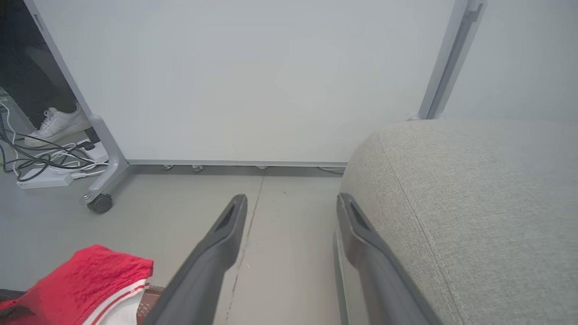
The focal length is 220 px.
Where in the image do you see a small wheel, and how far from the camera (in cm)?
[100,204], 64.4 cm

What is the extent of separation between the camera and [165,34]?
505 millimetres

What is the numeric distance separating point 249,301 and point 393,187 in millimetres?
383

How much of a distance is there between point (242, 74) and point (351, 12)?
0.939 ft

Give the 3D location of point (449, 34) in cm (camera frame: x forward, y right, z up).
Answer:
(50.0, 37.7, 29.4)

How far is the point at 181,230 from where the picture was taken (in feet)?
1.972

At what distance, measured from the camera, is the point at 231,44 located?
20.46 inches

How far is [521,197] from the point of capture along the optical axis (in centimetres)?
19.6

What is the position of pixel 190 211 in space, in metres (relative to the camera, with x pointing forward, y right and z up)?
(0.657, -0.287, -0.148)

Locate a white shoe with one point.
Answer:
(57,124)

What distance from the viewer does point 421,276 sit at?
182 mm

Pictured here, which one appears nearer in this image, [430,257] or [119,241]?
[430,257]

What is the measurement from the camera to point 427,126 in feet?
1.097

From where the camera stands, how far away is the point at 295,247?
0.554 metres

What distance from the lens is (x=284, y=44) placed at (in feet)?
1.701

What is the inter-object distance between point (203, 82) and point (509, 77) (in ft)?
2.601

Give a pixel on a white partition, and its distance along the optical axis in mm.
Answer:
[248, 81], 573 mm

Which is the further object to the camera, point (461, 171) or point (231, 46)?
point (231, 46)

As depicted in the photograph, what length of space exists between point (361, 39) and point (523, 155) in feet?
1.301

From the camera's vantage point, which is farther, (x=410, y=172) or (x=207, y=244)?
(x=410, y=172)
